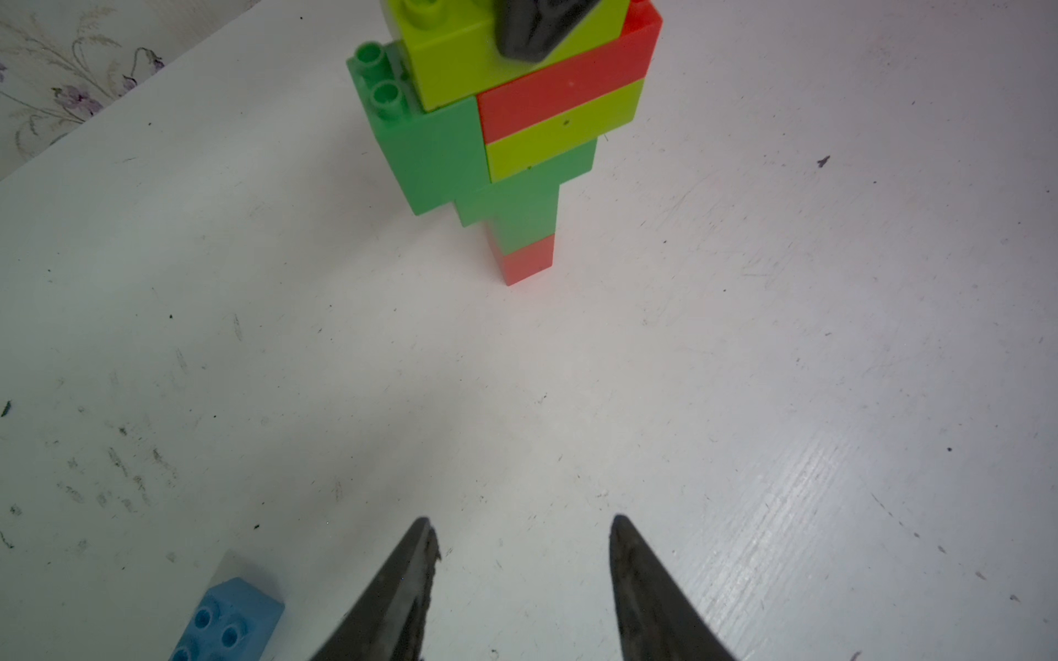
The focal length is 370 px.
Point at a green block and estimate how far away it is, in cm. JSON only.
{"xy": [431, 145], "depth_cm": 10.2}
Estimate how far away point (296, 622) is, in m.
0.189
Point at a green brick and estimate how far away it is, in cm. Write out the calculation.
Position in the image: (538, 143)
Endpoints: (488, 165), (638, 101)
Span in the image = sqrt((638 - 488)^2 + (165 - 101)^2) = 163 px
Actual span ≈ 5.3 cm
Distance from the camera = focal length * actual span / span in the image = 370 * 5.3 / 163 = 12.0 cm
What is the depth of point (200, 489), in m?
0.209
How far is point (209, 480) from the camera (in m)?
0.210
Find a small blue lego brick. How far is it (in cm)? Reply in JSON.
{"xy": [237, 613], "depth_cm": 17.4}
